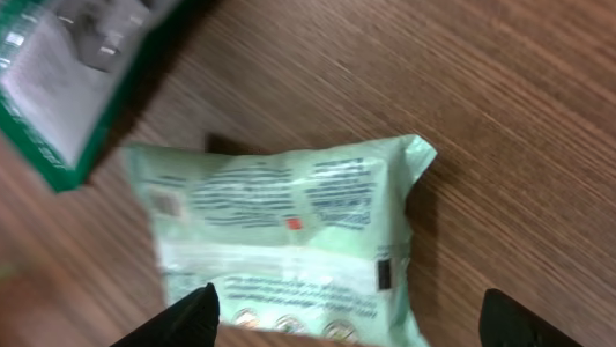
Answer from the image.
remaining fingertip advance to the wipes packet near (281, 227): 4.1cm
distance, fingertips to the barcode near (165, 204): 8.9cm
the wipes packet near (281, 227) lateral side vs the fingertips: Left
